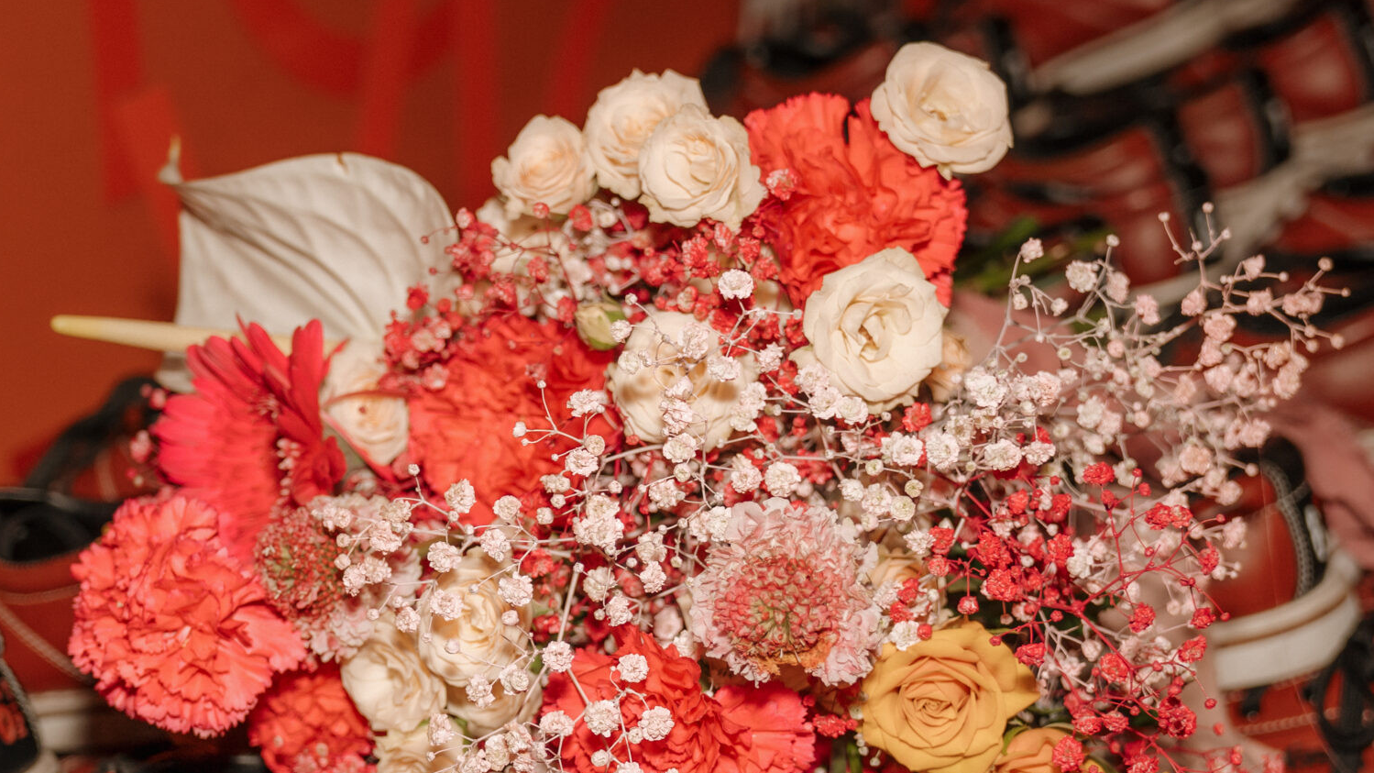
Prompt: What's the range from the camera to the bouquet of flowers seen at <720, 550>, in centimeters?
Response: 66.4 centimeters from the camera.

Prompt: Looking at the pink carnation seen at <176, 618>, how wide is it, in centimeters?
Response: Approximately 7.3 centimeters.

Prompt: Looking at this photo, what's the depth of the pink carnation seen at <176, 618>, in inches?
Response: The depth is 27.5 inches.

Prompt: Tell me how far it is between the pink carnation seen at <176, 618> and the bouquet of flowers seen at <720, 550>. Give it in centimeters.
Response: roughly 17.2 centimeters

